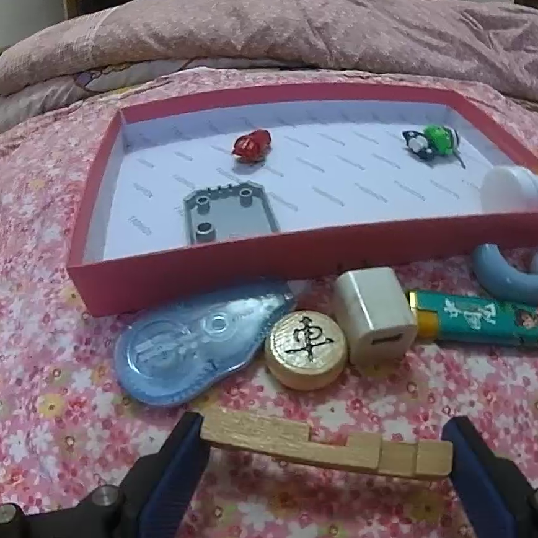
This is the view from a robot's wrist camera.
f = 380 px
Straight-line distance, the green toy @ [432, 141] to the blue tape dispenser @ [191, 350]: 22.1 cm.
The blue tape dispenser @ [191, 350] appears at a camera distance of 13.6 cm.
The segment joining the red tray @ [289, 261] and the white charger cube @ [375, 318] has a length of 4.8 cm.
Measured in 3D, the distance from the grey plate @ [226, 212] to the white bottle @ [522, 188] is 16.1 cm.
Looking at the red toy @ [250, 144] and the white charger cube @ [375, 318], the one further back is the red toy.
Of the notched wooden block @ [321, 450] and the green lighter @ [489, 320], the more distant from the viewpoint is the green lighter.
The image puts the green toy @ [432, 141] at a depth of 24.7 cm.
